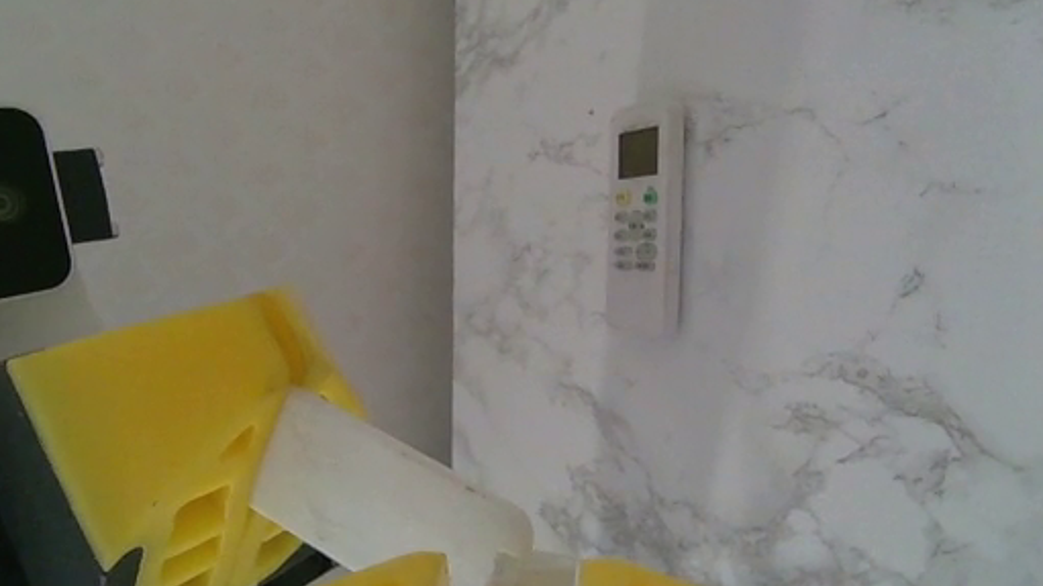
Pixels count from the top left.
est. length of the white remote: 12.5 cm.
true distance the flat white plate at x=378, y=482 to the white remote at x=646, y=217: 35.6 cm.
